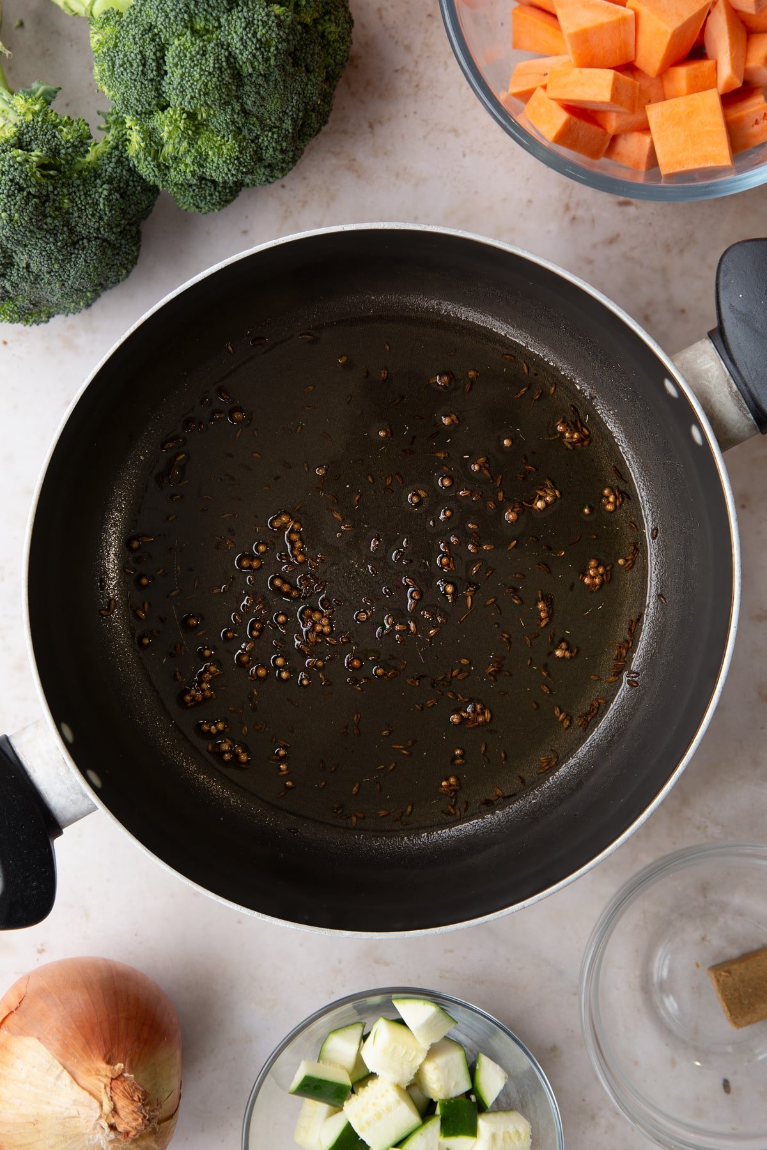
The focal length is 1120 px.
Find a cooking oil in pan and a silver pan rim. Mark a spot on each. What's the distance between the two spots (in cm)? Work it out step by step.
Cooking oil in pan: at (385, 570), depth ≈ 45.6 cm
Silver pan rim: at (707, 441), depth ≈ 40.8 cm
Difference across the image ≈ 12.7 cm
Depth difference = 45.6 - 40.8 = 4.8 cm
Total distance = √(difference across the image² + depth difference²) = √(12.7² + 4.8²) = 13.6 cm
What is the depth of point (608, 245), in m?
0.456
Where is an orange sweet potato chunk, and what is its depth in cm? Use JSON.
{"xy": [690, 132], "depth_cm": 39.9}
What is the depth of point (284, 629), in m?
0.459
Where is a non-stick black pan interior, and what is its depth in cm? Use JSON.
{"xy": [155, 722], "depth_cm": 46.9}
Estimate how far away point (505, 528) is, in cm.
45.5
